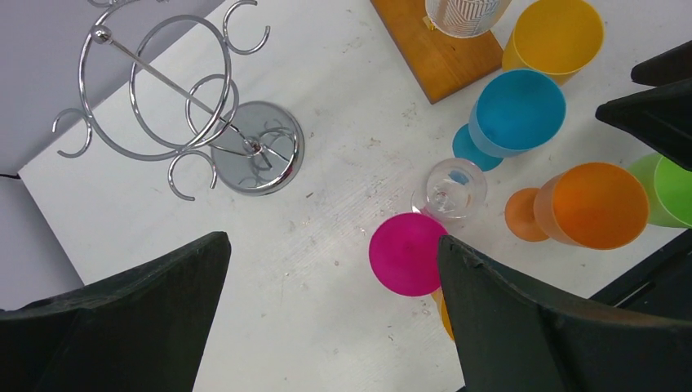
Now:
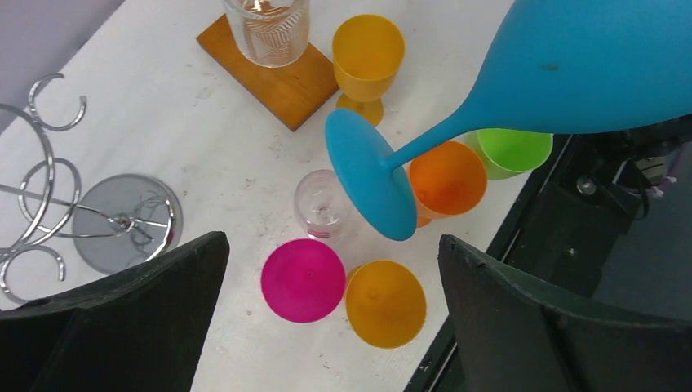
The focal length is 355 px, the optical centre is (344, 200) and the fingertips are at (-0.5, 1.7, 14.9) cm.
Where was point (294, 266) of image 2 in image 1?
[399, 236]
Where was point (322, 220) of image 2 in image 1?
[436, 204]
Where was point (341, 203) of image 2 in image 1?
[464, 195]
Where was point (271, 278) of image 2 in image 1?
[377, 241]
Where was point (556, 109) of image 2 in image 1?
out of view
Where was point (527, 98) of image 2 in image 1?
out of view
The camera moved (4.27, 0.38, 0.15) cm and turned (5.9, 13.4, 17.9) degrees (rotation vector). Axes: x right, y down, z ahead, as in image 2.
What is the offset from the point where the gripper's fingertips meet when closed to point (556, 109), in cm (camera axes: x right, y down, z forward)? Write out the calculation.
In image 1: out of view, so can't triangulate
Depth by eye ≈ 13.0 cm
Right of the camera ≈ 7.9 cm
Down from the camera ≈ -3.4 cm
From the fingertips = (right, down, depth) - fingertips = (7.9, -3.4, 13.0) - (-0.5, 1.7, 14.9) = (8.4, -5.1, -1.9) cm
Would the fingertips close on that exact spot? no
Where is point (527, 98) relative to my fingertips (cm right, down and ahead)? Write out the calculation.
In image 1: out of view, so can't triangulate
Depth by eye ≈ 13.3 cm
Right of the camera ≈ 7.0 cm
Down from the camera ≈ -3.9 cm
From the fingertips = (right, down, depth) - fingertips = (7.0, -3.9, 13.3) - (-0.5, 1.7, 14.9) = (7.5, -5.6, -1.6) cm
Would the fingertips close on that exact spot? no
